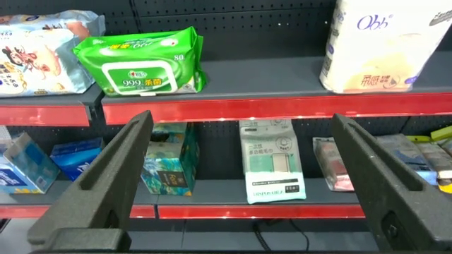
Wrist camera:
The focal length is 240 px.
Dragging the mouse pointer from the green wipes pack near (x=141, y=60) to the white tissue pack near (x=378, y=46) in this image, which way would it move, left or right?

Right.

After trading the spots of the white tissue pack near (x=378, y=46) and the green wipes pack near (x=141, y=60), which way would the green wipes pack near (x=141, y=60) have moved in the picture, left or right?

Right.

